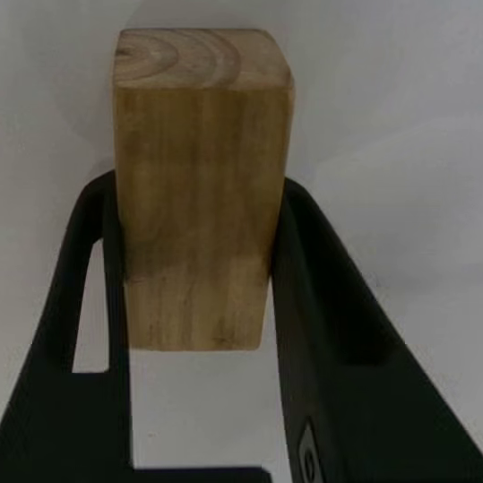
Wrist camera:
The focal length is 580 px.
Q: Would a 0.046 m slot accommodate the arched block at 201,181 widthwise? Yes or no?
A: Yes
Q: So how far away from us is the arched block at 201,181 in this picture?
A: ~10 cm
